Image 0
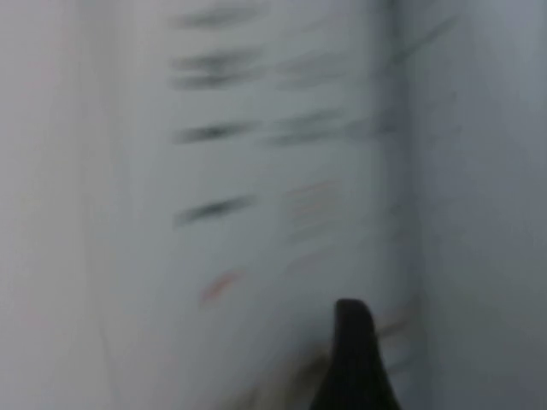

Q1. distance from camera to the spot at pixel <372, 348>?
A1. The spot at pixel <372, 348> has a depth from the camera of 9.1 cm.

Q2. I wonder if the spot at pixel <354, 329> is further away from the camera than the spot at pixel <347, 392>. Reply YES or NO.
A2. YES

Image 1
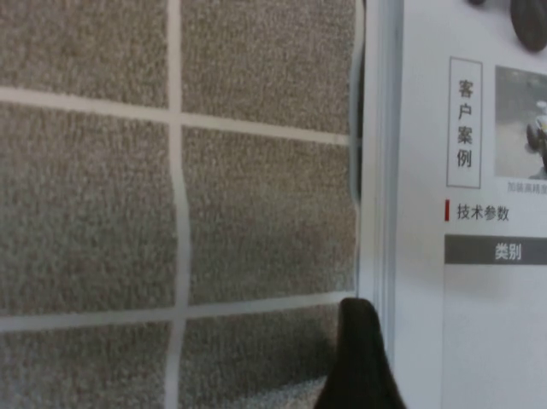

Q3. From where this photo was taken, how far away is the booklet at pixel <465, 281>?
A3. Seen from the camera, the booklet at pixel <465, 281> lies at a depth of 14.3 cm.

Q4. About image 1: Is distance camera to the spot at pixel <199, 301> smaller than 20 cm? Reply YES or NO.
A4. YES

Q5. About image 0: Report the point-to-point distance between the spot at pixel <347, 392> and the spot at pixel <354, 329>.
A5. The distance separating the spot at pixel <347, 392> and the spot at pixel <354, 329> is roughly 2.1 cm.

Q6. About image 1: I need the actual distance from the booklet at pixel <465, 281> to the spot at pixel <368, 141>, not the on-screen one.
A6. The Euclidean distance from the booklet at pixel <465, 281> to the spot at pixel <368, 141> measures 4.7 cm.

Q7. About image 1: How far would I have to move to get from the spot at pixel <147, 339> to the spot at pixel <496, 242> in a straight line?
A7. From the spot at pixel <147, 339> to the spot at pixel <496, 242> it is 9.8 cm.

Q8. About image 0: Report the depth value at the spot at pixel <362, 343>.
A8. Relative to the camera, the spot at pixel <362, 343> sits at a depth of 9.2 cm.

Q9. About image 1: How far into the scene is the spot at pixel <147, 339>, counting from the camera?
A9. In camera coordinates, the spot at pixel <147, 339> has a depth of 10.6 cm.

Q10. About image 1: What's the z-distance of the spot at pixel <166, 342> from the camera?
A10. The spot at pixel <166, 342> has a depth from the camera of 10.8 cm.

